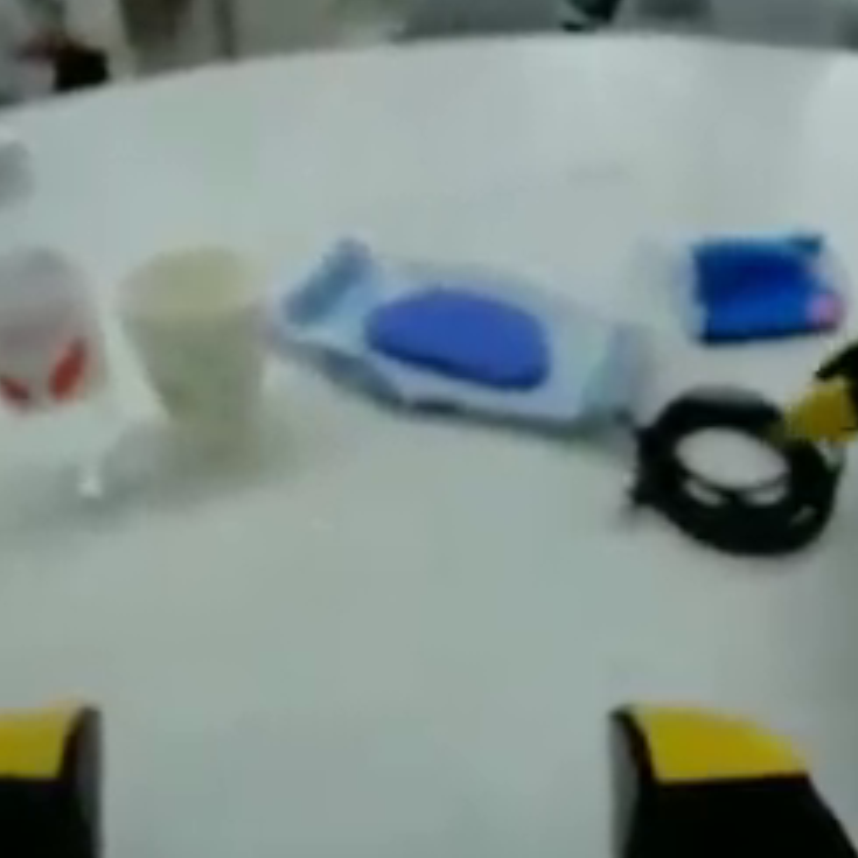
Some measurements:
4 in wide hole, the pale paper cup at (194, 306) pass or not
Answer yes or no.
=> yes
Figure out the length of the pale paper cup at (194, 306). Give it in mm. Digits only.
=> 92
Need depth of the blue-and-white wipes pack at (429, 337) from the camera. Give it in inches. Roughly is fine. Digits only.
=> 16
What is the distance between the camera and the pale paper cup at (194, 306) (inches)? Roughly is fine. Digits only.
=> 13
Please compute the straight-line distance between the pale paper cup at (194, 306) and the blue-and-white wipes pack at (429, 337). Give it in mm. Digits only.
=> 146
